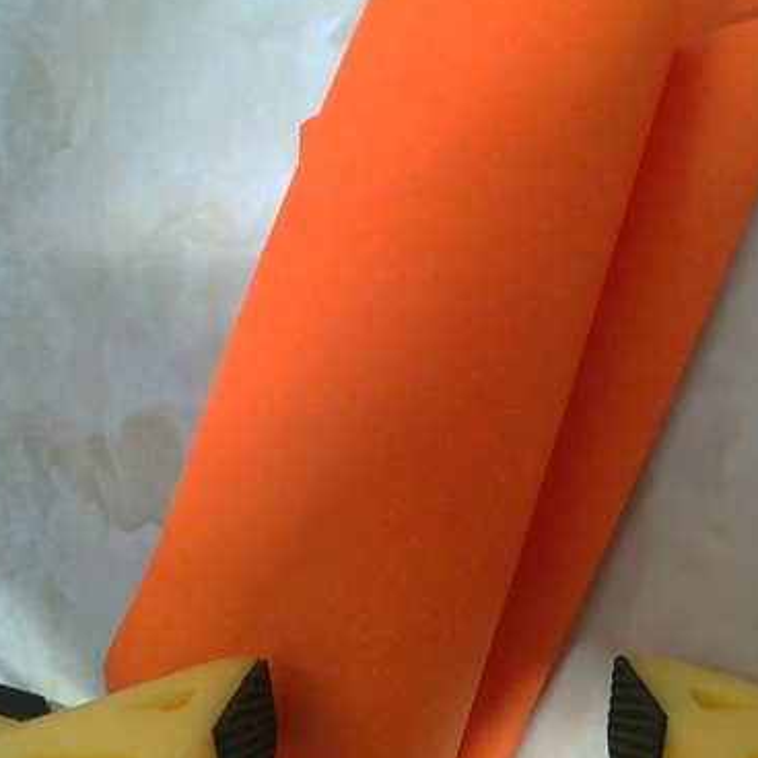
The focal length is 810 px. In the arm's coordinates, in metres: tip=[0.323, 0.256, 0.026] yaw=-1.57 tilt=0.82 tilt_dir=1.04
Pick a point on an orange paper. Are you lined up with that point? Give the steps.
Orange paper: at (546, 134)
Spot straight below the gripper: (444, 698)
Offset right in the image ≈ 0.016 m
Offset up in the image ≈ 0.060 m
Image right, in the arm's axes = (cos(yaw), sin(yaw)) = (cos(-1.57), sin(-1.57)) = (0.001, -1.000)
Image up, in the arm's axes = (-sin(yaw), cos(yaw)) = (1.000, 0.001)
Move = offset right · image right + offset up · image up = 0.016 · (0.001, -1.000) + 0.060 · (1.000, 0.001) = (0.060, -0.016) m
Target = tip + move = (0.323, 0.256) + (0.060, -0.016) = (0.383, 0.240) m
Distance to move = √(0.060² + (-0.016)²) = 0.062 m
Lined up (within 0.02 m)? 0.062 ≥ 0.02, so no
